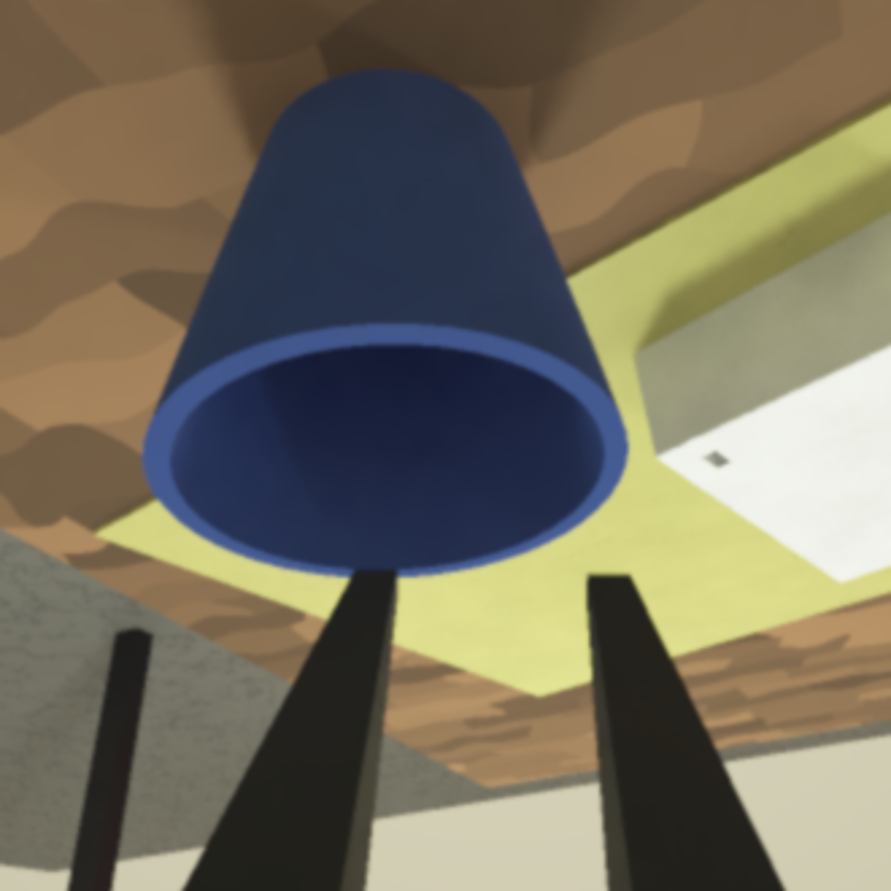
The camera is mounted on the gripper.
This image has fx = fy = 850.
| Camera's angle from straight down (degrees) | 57 |
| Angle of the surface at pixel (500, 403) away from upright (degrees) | 9 |
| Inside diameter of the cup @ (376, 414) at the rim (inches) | 3.3 |
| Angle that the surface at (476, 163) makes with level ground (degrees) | 81 |
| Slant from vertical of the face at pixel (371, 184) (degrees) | 9 |
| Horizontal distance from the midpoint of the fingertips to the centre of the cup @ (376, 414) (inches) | 1.2 |
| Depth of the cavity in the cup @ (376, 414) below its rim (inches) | 3.5 |
